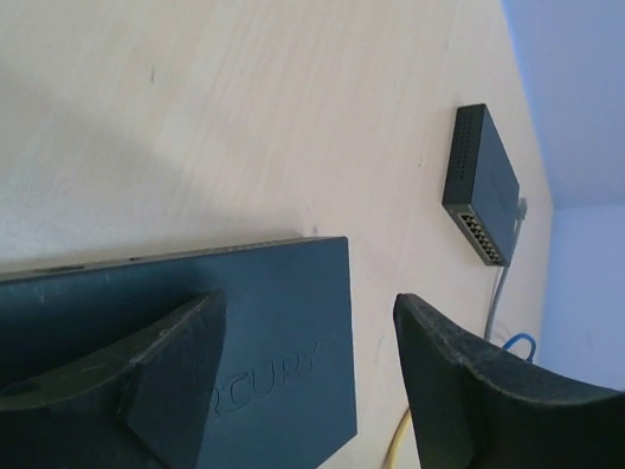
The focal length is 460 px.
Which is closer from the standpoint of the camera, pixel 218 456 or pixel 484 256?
pixel 218 456

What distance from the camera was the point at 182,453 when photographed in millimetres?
114

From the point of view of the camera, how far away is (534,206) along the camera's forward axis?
72.9cm

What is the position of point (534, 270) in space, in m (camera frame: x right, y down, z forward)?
(0.363, 0.059, 0.743)

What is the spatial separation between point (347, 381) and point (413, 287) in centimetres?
14.2

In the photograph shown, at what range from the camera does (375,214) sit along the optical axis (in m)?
0.30

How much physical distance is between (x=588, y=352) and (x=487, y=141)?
55.7 cm

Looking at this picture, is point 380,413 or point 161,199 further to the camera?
point 380,413

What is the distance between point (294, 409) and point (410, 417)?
0.18 metres

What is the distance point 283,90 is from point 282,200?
0.05m

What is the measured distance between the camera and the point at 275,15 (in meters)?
0.21

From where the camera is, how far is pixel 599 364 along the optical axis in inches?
29.61

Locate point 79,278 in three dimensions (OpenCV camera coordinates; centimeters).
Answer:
(-6.0, 1.1, 11.9)

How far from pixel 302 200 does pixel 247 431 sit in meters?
0.11

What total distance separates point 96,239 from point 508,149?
0.55 meters

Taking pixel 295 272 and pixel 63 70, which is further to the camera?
pixel 295 272

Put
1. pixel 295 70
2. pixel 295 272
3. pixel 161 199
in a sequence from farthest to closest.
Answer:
pixel 295 70
pixel 295 272
pixel 161 199

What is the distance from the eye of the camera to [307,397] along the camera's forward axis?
19.7 centimetres

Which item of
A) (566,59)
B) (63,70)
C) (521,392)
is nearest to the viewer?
(521,392)

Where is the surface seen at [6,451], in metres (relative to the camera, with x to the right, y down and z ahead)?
(-0.036, 0.025, 0.053)

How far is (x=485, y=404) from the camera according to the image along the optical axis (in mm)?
69

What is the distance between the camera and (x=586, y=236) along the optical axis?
33.70 inches

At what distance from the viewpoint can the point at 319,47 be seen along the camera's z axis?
0.24 meters
